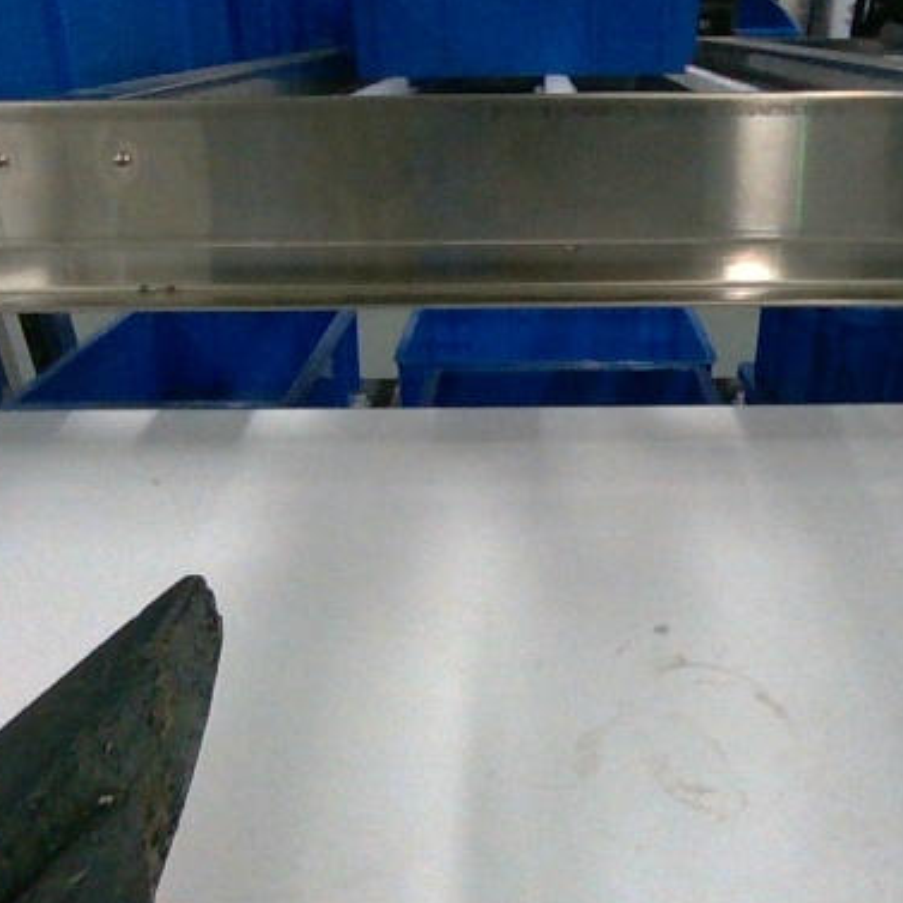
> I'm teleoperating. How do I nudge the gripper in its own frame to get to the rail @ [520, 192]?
left: 1.6 cm, then down: 7.9 cm, then forward: 36.2 cm
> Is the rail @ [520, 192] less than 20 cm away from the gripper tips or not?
no
